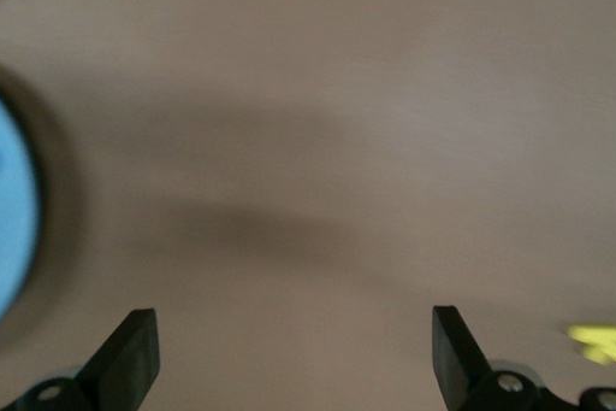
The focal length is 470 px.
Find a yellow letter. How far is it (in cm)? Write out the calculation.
Position in the image: (604, 342)
Opposite edges: (600, 364), (604, 324)
Size in pixels = sqrt((604 - 600)^2 + (364 - 324)^2) = 40 px
True size: about 2.5 cm
Distance = focal length * true size / size in pixels = 470 * 2.5 / 40 = 29.4 cm
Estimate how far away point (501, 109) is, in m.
0.268
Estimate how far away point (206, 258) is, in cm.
27.3
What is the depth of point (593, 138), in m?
0.269
